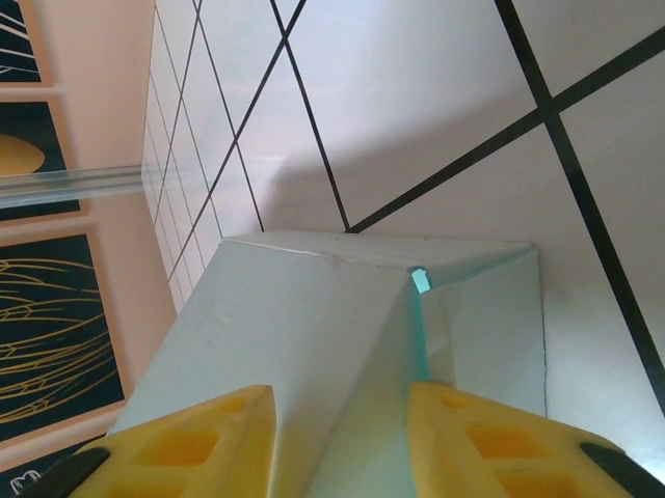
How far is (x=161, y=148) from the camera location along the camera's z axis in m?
0.51

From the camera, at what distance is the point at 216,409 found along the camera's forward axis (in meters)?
0.08

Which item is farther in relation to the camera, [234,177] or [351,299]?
[234,177]

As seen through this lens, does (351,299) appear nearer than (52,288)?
Yes

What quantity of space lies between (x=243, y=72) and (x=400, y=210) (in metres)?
0.15

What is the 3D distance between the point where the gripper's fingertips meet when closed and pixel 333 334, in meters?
0.02

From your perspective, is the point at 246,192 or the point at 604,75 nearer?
the point at 604,75

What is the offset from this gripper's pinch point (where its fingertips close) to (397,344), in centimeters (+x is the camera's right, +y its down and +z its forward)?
(1.3, -1.4, 0.0)

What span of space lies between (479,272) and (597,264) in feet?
0.09

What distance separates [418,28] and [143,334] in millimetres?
748

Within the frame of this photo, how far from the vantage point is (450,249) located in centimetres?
11.6

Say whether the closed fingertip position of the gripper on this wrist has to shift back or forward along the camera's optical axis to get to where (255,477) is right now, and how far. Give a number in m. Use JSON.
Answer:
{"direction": "back", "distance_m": 0.018}

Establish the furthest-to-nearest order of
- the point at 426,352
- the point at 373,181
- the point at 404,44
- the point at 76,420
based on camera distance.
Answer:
the point at 76,420 > the point at 373,181 > the point at 404,44 > the point at 426,352

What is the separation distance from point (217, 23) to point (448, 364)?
0.27m

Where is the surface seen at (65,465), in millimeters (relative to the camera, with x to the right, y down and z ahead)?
(-40, 32, 61)

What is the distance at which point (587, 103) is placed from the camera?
89 mm

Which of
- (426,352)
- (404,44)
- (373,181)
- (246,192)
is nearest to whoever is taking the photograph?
(426,352)

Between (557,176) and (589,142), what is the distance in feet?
0.03

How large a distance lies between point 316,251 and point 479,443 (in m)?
0.08

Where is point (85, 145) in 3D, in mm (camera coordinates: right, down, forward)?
(-402, -176, 664)

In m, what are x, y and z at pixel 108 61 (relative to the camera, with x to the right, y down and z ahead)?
(-0.273, -0.235, 0.497)

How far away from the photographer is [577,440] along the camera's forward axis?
0.06m

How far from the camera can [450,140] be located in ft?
0.41

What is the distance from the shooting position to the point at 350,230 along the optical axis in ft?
0.60

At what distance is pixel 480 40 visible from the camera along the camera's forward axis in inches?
4.26

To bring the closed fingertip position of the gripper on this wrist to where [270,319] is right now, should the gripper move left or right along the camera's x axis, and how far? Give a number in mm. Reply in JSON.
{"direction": "left", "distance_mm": 22}

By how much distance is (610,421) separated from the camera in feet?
0.33
